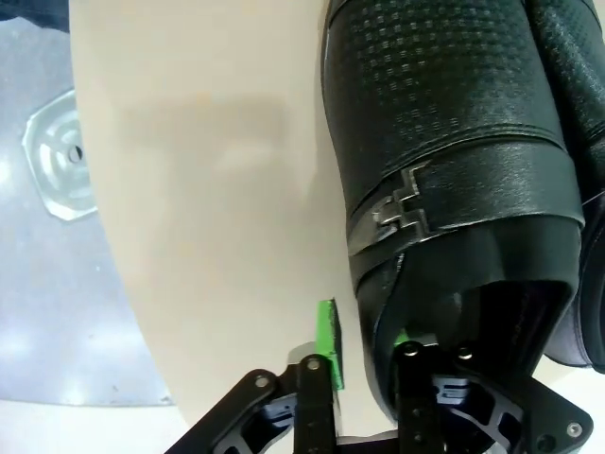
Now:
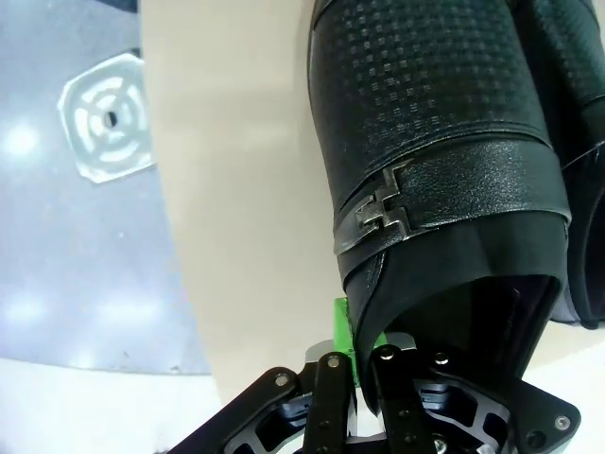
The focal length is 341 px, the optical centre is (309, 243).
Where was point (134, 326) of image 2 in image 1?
[120, 360]
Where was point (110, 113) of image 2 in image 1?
[76, 148]
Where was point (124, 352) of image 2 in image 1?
[112, 386]
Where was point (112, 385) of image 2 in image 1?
[103, 420]
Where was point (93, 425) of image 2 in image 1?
out of view
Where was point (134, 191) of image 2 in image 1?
hidden
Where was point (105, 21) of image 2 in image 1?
[67, 48]
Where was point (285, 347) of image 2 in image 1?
hidden
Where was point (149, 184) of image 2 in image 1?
hidden
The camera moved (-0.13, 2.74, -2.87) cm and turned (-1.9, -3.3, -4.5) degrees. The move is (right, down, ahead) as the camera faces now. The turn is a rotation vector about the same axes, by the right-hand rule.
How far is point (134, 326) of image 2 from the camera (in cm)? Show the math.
In image 1: (120, 360)
Lens distortion: too large to triangulate
Depth ≈ 130.4 cm
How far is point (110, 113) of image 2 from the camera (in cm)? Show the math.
In image 1: (76, 148)
Lens distortion: too large to triangulate
Depth ≈ 60.1 cm
